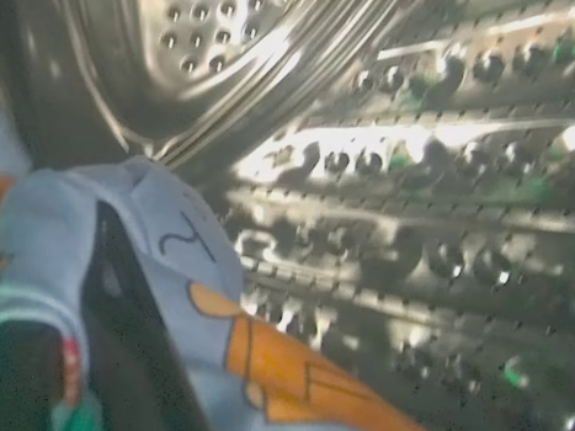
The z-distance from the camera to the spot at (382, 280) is 0.294 m.
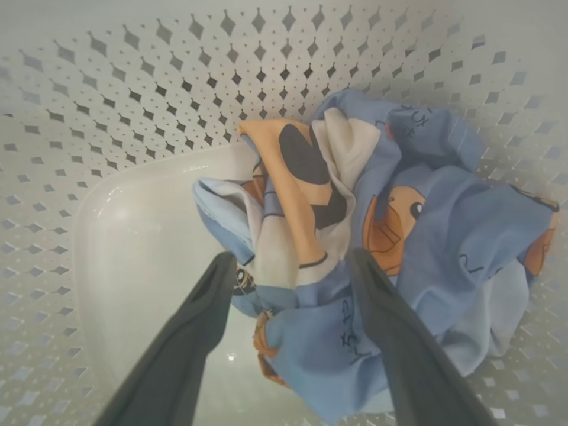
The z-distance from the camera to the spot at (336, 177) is 0.124 m.
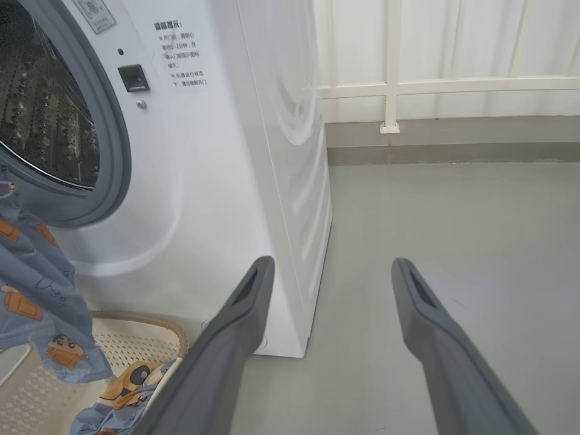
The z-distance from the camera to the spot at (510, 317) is 0.483 m.
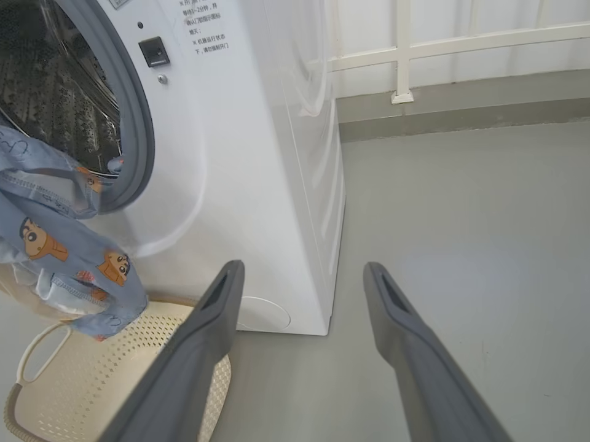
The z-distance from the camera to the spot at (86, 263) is 0.343 m.
